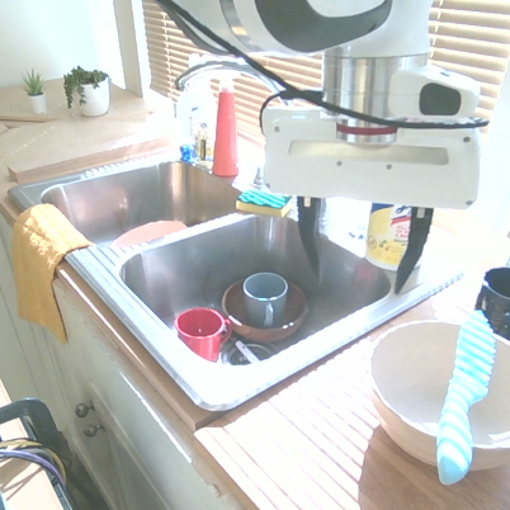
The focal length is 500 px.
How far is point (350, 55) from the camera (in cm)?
39.6
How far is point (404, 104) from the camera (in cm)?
39.4
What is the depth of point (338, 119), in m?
0.440
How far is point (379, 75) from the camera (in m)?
0.386
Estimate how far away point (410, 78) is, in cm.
38.3
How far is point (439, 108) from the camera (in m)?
0.389
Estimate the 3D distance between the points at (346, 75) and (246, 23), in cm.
9.8
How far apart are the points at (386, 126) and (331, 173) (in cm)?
6.6
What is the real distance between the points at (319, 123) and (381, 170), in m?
0.070
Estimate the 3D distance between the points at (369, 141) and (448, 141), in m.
0.065
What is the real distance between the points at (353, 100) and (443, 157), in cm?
9.2
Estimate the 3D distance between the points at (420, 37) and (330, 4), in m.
0.101
